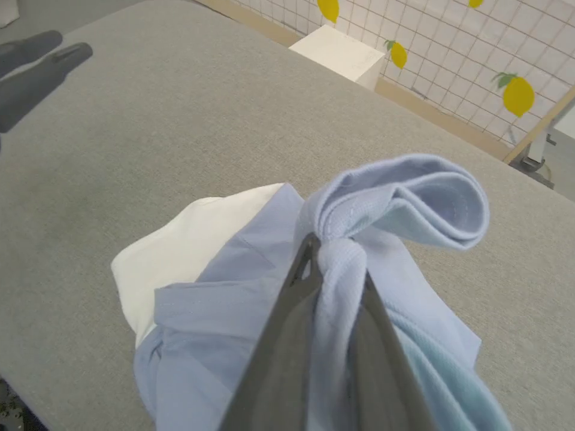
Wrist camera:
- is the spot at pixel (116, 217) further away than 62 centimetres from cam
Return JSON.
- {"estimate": false}
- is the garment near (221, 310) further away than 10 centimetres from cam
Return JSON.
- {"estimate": true}
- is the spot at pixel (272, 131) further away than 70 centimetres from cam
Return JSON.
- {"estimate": false}
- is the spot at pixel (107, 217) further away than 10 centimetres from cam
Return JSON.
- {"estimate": true}
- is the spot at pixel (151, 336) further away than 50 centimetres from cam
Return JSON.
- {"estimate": false}
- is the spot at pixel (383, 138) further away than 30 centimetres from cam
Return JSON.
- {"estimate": true}
